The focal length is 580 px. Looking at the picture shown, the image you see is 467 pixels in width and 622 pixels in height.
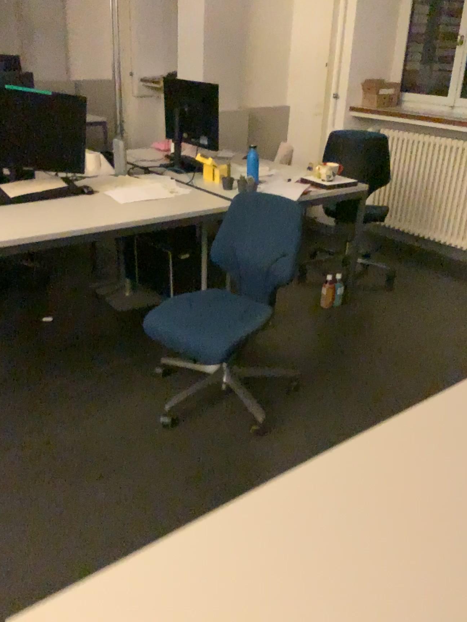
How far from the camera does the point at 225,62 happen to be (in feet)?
14.4

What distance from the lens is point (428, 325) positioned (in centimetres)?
330

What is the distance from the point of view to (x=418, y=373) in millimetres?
2811

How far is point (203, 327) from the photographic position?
225 cm

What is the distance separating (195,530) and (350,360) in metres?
2.11

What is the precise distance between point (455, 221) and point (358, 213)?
118 centimetres

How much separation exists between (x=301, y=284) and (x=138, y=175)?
4.13ft

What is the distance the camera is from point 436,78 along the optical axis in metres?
4.36

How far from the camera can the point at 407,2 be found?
14.1 ft

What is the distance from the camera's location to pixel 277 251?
94.3 inches

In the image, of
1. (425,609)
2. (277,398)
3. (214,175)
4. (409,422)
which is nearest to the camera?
(425,609)

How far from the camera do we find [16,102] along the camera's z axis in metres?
2.58

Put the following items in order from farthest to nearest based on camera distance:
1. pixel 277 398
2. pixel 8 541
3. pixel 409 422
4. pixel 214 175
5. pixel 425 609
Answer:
pixel 214 175 → pixel 277 398 → pixel 8 541 → pixel 409 422 → pixel 425 609

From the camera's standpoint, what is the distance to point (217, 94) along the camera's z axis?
173 inches

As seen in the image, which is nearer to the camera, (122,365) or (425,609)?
(425,609)

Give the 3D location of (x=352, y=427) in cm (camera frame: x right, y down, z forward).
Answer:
(49, 48, 239)

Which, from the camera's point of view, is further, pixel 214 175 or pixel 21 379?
pixel 214 175

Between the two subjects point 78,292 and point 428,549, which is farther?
point 78,292

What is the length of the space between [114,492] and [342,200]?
85.4 inches

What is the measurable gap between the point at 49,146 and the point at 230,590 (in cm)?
240

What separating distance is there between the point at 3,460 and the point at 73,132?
5.13ft

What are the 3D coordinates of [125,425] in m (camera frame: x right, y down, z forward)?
(-0.44, 0.47, 2.36)

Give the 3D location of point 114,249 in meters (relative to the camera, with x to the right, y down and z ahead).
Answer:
(-0.83, -0.43, 4.01)
